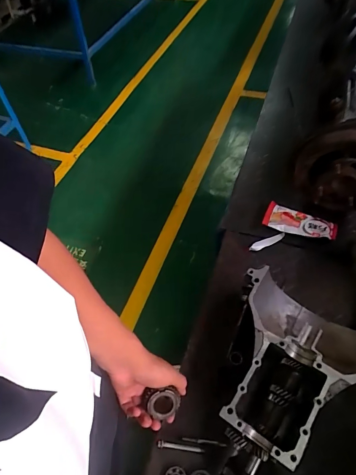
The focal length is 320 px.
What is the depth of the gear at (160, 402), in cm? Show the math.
Endpoints: (140, 404), (180, 404)
Actual size ~ 6.3 cm
Size in the image = 180 - 140 = 40 px
Distance from the camera = focal length * actual size / size in the image = 320 * 6.3 / 40 = 50.4 cm
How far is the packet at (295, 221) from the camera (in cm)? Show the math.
Endpoints: (265, 213), (335, 238)
Actual size ~ 20.3 cm
Size in the image = sqrt((335 - 265)**2 + (238 - 213)**2) = 74 px
Distance from the camera = focal length * actual size / size in the image = 320 * 20.3 / 74 = 87.8 cm
